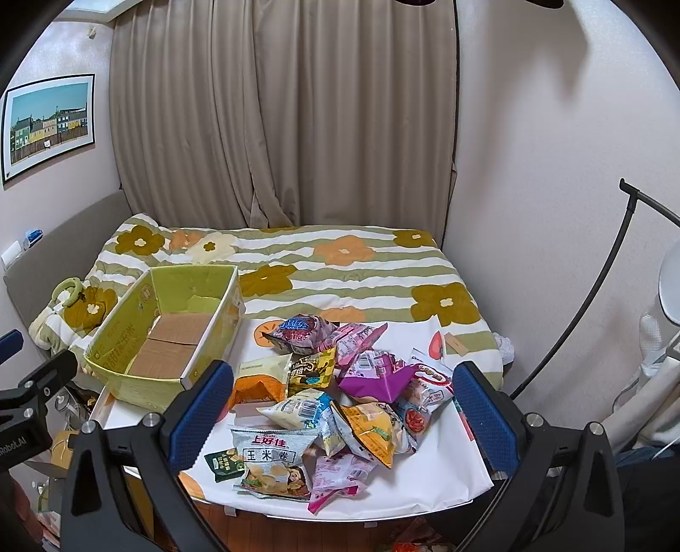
Operator: what depth is the green cardboard box located at x=127, y=322 at
(in millimeters)
Robot: 437 mm
Operator: What's the distance between the green cardboard box located at x=127, y=322 and point x=354, y=337, in millimeters?
Robot: 500 mm
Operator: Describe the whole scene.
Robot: This is a bedroom with a bed under a striped, flowered cover and long closed curtains behind it. In front of the bed, a white-covered table holds a pile of colorful snack bags and an open green box. Dark gripper arms with blue pads reach in from the bottom of the view.
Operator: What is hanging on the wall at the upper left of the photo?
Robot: It is a framed picture showing a row of buildings under a blue-green sky.
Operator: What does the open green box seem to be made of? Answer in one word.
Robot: Cardboard
